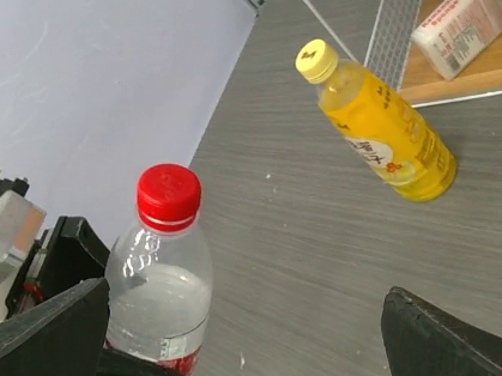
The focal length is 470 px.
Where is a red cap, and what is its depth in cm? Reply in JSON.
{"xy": [168, 186], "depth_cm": 23.0}
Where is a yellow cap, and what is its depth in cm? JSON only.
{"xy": [316, 60], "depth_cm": 36.3}
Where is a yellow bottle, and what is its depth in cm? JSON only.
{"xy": [383, 128], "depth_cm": 40.9}
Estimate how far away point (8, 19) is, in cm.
68.9
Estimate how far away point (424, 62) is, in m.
0.555
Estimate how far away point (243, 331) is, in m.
0.616
